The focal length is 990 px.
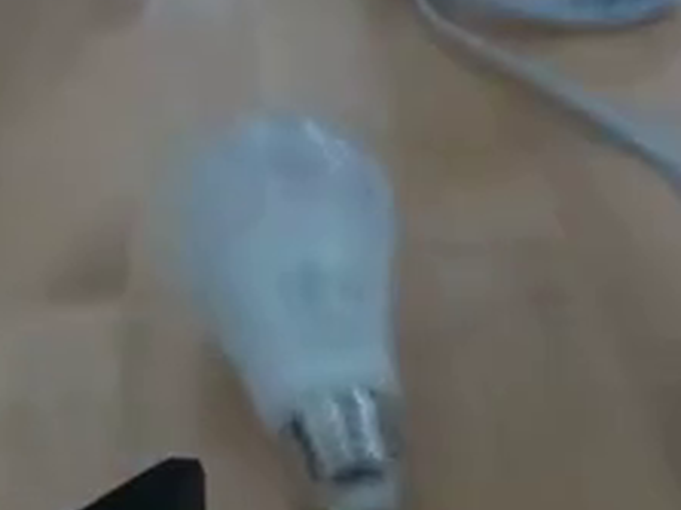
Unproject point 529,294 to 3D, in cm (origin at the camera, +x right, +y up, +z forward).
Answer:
(5.2, -1.1, 27.3)

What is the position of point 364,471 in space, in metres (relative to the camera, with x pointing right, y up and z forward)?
(0.005, -0.046, 0.211)

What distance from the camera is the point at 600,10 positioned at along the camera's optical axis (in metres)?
0.38

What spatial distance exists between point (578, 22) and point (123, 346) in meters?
0.21

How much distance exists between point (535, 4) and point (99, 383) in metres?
0.23

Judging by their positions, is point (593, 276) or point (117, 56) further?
point (117, 56)

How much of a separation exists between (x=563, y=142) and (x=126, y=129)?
14.5cm

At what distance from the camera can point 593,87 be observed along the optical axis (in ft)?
1.15

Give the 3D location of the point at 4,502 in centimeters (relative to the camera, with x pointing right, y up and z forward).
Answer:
(-7.8, -5.7, 22.8)

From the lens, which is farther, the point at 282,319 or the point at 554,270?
the point at 554,270

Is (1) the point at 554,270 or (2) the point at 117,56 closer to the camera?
(1) the point at 554,270

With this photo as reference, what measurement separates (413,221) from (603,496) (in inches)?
4.23

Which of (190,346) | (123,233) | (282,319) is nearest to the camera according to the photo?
(282,319)

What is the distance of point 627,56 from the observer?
1.190 feet

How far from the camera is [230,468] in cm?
23.2

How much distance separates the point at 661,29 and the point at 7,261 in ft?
0.81

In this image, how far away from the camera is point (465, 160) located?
320 mm

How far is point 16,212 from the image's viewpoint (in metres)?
0.31

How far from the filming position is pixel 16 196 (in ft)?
1.03

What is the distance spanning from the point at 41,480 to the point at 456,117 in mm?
182

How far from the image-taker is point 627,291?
272 millimetres

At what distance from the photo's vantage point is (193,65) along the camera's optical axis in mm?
370

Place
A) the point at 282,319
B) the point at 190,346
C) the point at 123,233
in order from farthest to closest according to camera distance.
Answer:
the point at 123,233 > the point at 190,346 > the point at 282,319
